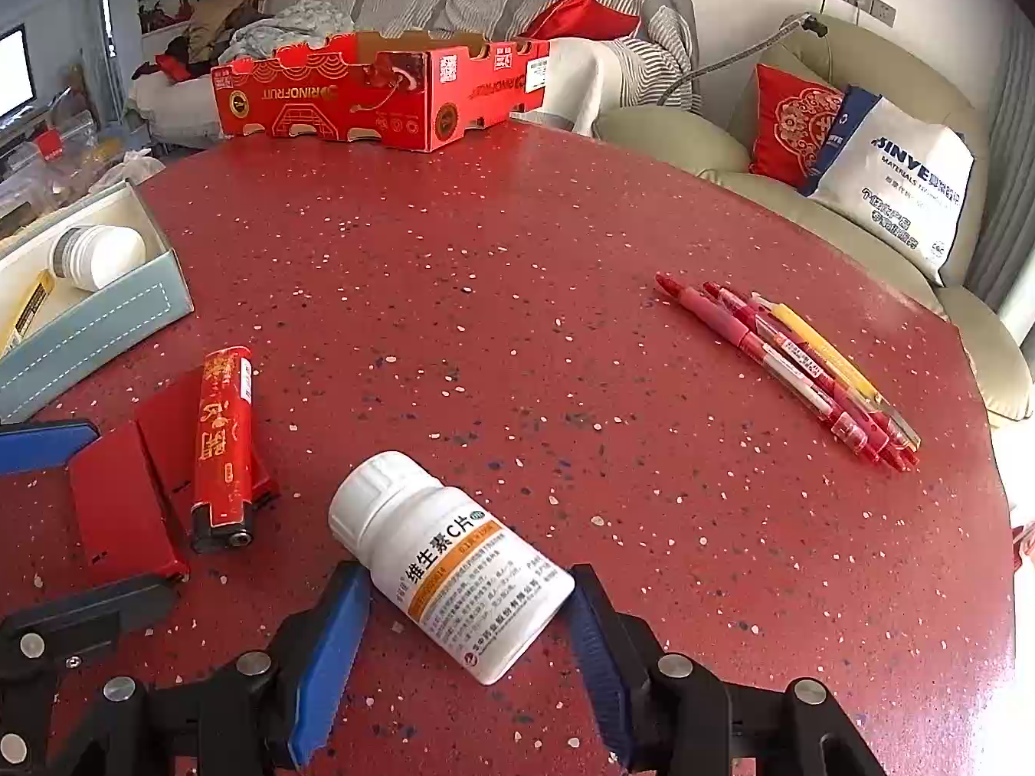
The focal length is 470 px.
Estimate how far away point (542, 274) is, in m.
0.219
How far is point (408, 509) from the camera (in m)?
0.105
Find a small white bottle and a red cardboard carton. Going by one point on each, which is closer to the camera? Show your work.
Small white bottle: at (453, 566), depth ≈ 9.8 cm
Red cardboard carton: at (415, 89), depth ≈ 28.1 cm
Depths: 9.8 < 28.1
Closer: small white bottle
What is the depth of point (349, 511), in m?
0.110
